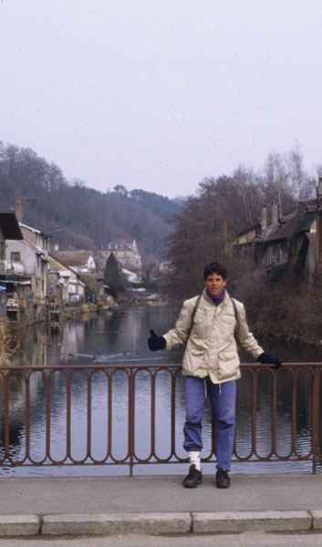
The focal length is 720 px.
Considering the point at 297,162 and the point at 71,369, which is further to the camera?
the point at 297,162

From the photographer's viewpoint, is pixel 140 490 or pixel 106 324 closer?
pixel 140 490

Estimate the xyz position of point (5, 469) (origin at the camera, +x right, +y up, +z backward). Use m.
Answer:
(-2.81, -3.53, -13.03)

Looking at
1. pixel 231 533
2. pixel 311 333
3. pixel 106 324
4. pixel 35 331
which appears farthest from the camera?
pixel 106 324

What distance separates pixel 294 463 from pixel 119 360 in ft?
60.8

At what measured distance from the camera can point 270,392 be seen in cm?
2294

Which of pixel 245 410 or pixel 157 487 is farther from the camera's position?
pixel 245 410

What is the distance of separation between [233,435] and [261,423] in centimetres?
1030

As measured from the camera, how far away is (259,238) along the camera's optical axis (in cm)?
6656

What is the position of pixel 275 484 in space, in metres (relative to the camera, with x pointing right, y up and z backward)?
(1.12, -2.05, -7.02)

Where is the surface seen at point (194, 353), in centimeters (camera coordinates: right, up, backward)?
(33, -79, -716)

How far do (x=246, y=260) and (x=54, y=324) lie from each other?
1730 centimetres

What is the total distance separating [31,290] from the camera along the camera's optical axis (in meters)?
70.1

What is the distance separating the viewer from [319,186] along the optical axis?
159 ft

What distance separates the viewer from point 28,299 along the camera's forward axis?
60.1 m

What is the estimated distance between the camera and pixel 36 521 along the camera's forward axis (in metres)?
5.93

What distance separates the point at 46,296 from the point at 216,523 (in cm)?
7354

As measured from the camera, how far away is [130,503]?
639cm

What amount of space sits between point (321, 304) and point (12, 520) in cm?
3354

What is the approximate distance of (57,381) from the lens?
85.2 ft

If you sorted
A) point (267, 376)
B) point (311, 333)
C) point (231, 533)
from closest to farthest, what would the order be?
point (231, 533) < point (267, 376) < point (311, 333)

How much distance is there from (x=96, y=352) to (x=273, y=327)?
1190 centimetres

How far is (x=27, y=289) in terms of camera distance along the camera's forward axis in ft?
222
